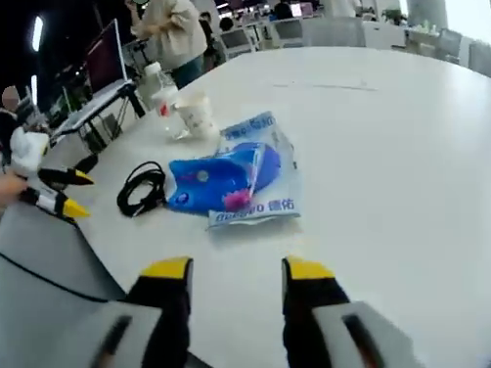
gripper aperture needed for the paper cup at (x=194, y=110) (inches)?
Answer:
2.3 inches.
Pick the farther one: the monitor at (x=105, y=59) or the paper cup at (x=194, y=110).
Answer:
The monitor.
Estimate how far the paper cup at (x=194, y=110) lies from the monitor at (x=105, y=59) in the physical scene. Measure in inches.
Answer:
21.4 inches.
